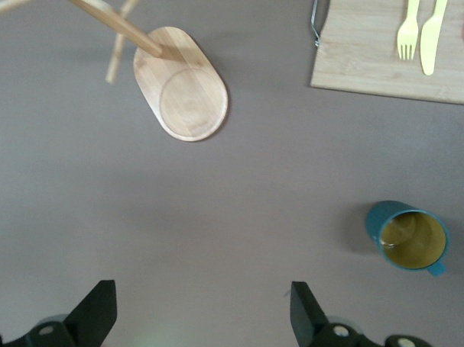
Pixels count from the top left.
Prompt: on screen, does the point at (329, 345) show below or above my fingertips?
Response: In the image, the point at (329, 345) is below the fingertips.

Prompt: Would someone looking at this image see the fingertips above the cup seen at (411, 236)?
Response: No.

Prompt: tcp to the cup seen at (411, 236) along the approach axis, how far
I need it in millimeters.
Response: 292 mm more.

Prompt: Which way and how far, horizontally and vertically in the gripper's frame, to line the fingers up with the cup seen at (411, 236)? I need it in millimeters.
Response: It's 306 mm to the right and 42 mm down in the gripper's frame.

